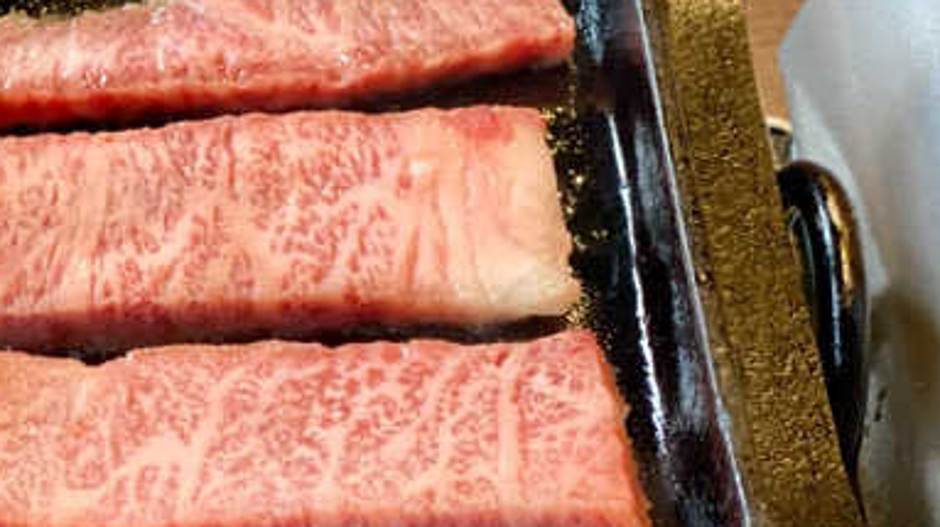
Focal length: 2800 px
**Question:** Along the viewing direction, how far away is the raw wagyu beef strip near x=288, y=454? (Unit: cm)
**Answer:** About 42.1 cm.

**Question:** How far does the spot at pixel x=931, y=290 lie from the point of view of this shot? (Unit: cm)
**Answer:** About 42.3 cm.

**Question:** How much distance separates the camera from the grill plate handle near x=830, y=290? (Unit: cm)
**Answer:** About 43.5 cm.

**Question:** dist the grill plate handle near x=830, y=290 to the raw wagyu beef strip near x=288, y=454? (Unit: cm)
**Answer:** About 8.9 cm.

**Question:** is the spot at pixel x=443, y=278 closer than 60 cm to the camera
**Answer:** Yes.

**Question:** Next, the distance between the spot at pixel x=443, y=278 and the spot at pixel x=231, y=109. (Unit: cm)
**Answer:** About 5.9 cm.

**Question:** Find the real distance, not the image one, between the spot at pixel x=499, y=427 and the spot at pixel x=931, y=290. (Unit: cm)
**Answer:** About 6.9 cm.

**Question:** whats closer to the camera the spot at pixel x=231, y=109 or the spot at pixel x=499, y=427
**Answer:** The spot at pixel x=499, y=427.

